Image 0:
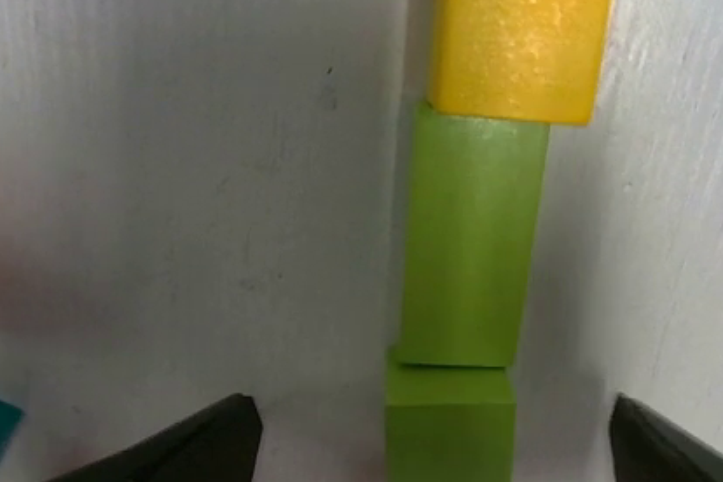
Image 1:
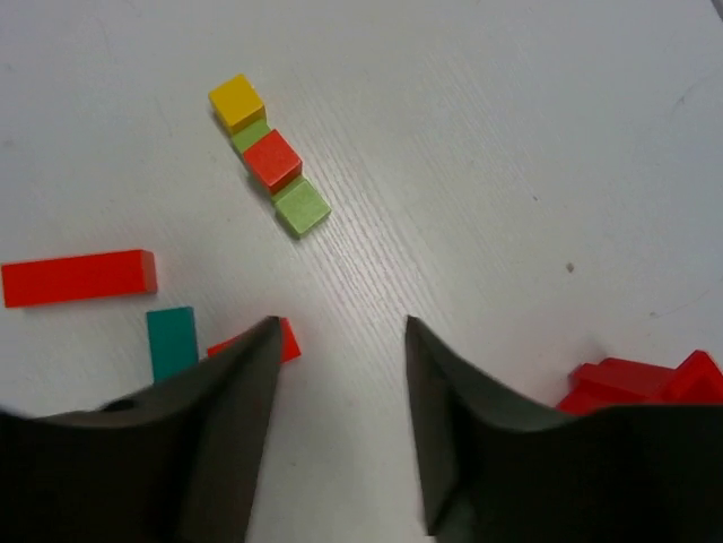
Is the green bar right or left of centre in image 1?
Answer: left
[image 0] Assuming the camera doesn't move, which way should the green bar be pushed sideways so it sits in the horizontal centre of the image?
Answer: left
